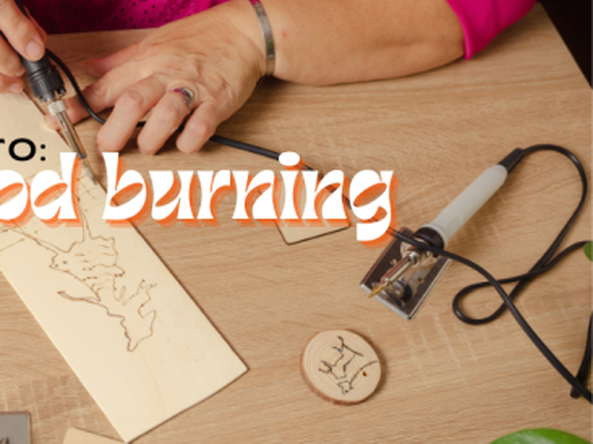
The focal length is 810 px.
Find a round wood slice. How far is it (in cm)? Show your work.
Location: (341, 367)
Endpoints: (305, 349), (376, 386)
Size in pixels = sqrt((376 - 305)^2 + (386 - 349)^2) = 80 px
Real size ≈ 5.5 cm
Depth = focal length * real size / size in pixels = 810 * 5.5 / 80 = 55.7 cm
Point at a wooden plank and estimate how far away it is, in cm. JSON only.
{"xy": [93, 282], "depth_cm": 57.0}
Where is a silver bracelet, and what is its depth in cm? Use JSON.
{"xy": [264, 31], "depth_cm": 68.2}
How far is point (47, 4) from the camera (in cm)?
73.9
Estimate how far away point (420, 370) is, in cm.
56.6
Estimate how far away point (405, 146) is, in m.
0.667
